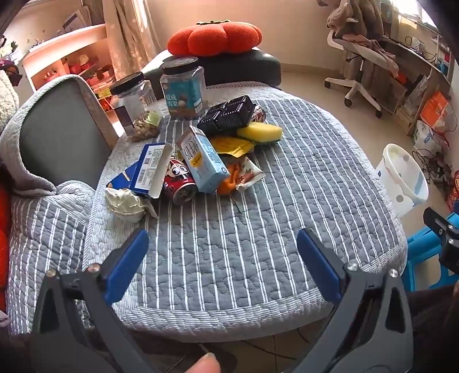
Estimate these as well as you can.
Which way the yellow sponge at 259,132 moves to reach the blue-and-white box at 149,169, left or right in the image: left.
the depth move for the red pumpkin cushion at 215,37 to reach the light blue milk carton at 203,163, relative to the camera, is closer
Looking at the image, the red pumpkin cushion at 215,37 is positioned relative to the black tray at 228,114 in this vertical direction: up.
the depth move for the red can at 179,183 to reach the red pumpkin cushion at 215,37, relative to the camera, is farther
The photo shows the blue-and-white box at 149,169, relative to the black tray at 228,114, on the left.
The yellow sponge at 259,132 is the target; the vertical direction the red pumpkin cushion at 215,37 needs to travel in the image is down.
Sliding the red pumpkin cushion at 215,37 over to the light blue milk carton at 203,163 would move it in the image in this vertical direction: down.
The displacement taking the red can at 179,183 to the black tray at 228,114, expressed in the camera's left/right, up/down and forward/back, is 7.8 cm to the right, 13.0 cm up and 5.1 cm forward.
